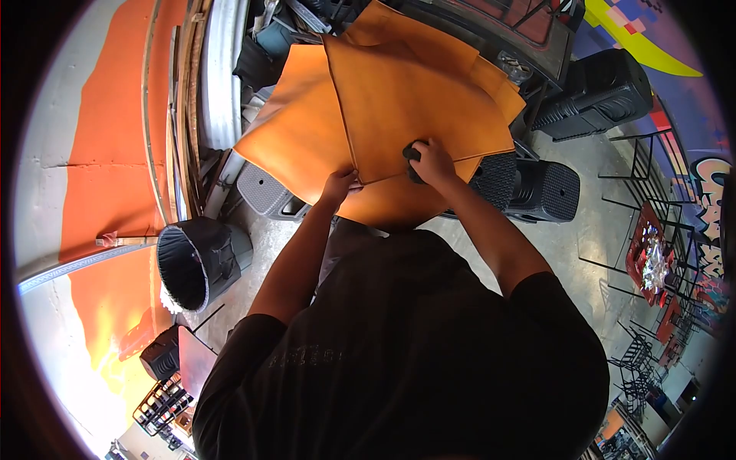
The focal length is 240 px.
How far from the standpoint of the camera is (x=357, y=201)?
0.67 metres

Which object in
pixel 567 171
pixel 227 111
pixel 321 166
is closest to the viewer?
pixel 321 166

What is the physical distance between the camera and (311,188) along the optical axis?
2.128 feet

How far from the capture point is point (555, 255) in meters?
1.43

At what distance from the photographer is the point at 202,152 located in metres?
1.49

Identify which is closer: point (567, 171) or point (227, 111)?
point (567, 171)

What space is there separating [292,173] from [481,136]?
57.0cm

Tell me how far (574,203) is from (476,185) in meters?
0.71

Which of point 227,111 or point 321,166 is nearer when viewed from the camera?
point 321,166

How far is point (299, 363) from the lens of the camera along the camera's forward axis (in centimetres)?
19.5

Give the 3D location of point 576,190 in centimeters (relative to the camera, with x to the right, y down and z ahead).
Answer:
(102.2, -19.2, 87.7)

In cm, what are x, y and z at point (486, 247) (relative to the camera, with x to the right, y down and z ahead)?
(21.6, 3.8, 43.3)

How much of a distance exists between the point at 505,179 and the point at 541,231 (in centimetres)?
107.9

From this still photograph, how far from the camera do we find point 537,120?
1.26 meters

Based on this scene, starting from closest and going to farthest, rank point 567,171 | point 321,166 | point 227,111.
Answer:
1. point 321,166
2. point 567,171
3. point 227,111

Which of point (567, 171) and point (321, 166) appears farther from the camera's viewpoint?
point (567, 171)

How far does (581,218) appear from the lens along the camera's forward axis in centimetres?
139.4

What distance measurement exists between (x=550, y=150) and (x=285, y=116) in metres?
1.77

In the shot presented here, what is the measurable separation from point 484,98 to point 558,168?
60.1 cm

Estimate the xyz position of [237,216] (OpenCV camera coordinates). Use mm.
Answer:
(-1088, -87, 1622)

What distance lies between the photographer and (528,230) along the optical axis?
1389 mm

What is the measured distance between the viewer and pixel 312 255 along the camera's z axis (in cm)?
47.9

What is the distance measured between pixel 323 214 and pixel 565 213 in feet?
3.62
